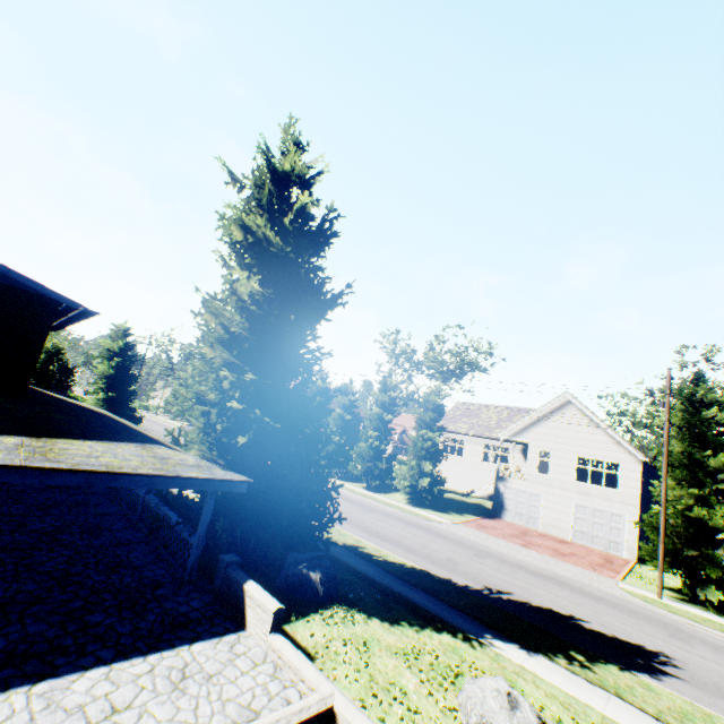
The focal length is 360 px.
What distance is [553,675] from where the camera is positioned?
904cm

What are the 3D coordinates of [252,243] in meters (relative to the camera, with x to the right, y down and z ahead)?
(-3.60, -3.90, 11.93)

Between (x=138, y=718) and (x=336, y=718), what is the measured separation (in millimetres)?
3142

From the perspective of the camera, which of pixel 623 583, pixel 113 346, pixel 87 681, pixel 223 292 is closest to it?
pixel 87 681

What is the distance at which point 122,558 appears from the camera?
10602 millimetres

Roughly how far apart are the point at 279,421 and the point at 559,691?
9902mm

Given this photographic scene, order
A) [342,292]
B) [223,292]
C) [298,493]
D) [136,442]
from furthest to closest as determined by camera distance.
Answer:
1. [342,292]
2. [298,493]
3. [223,292]
4. [136,442]

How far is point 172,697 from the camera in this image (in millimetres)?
6082

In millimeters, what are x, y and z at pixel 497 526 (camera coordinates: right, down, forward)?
(10468, 12745, 28031)

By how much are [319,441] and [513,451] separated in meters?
26.0

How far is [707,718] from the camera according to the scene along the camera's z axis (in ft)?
28.1

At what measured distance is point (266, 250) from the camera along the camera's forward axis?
11742 mm

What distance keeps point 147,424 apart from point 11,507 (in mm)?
45122

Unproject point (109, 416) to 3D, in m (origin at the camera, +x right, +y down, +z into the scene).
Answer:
(-11.74, 2.55, 16.81)

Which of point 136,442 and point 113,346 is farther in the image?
point 113,346

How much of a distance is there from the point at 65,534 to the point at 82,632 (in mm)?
5650

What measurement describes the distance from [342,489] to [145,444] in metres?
23.0

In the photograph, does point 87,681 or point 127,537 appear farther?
point 127,537

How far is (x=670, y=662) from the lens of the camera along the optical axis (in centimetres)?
1142

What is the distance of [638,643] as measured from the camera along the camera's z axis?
12.4 metres

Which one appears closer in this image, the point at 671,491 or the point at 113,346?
the point at 671,491

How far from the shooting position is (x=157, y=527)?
11953 mm

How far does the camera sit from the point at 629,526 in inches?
985
